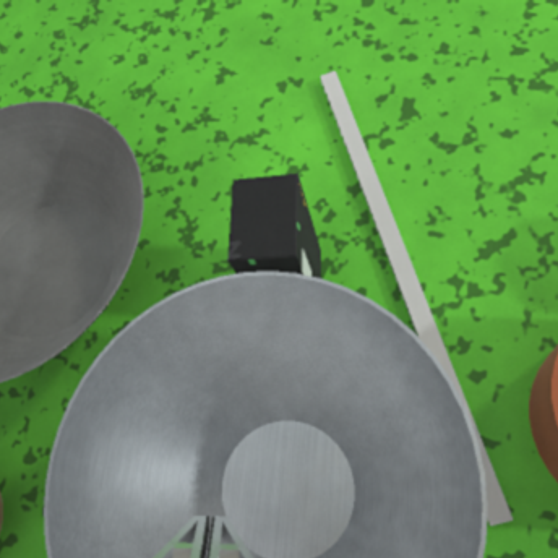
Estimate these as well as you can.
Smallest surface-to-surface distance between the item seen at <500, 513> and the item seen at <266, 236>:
3.5 cm
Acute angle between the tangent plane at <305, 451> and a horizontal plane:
0 deg
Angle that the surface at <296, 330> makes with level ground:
61 deg
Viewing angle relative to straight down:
25 deg
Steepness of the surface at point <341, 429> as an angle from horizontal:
52 deg
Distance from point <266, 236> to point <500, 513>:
17.0 cm
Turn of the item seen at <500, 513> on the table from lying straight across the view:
76 deg
